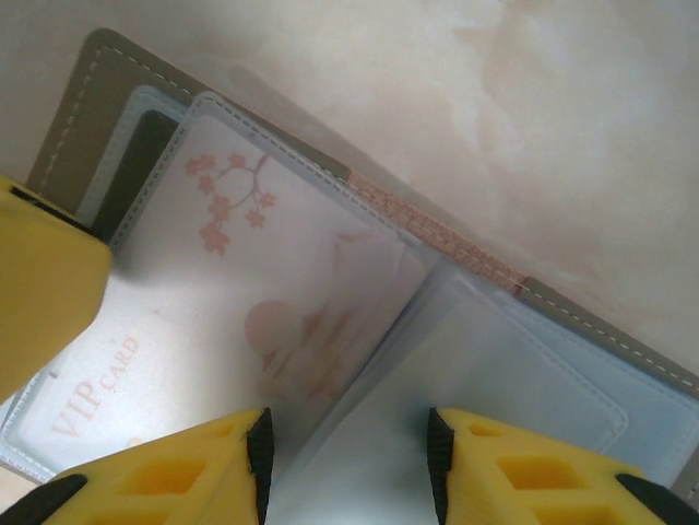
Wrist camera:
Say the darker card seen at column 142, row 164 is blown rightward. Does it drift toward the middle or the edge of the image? The middle
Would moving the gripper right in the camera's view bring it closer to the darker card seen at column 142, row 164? No
